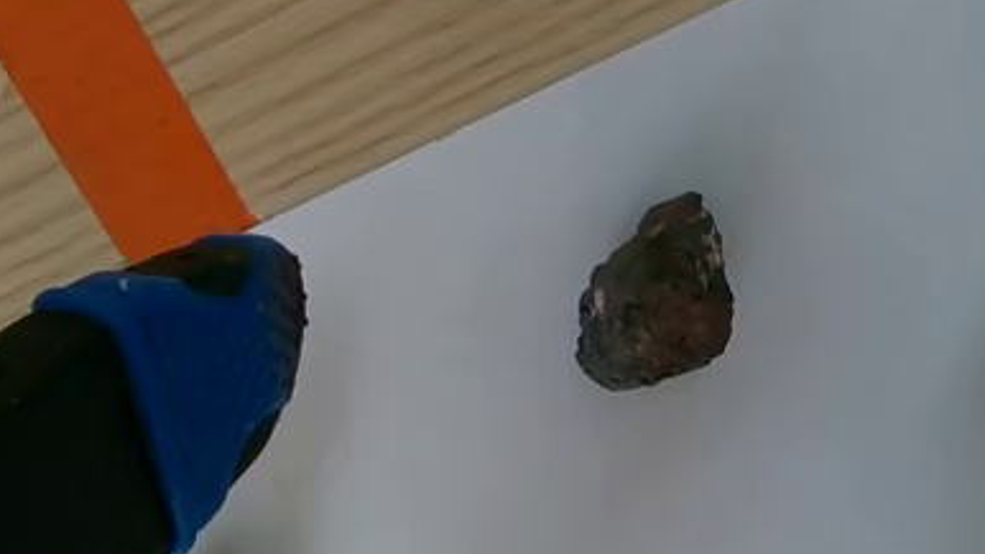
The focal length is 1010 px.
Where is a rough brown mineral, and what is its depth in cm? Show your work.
Location: (659, 305)
Opposite edges: (629, 240), (674, 373)
Size in the image = sqrt((674 - 629)**2 + (373 - 240)**2) = 140 px
Physical size ~ 1.9 cm
Depth = focal length * physical size / size in the image = 1010 * 1.9 / 140 = 13.7 cm
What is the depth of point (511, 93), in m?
0.141
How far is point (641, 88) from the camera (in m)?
0.140
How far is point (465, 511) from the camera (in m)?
0.159
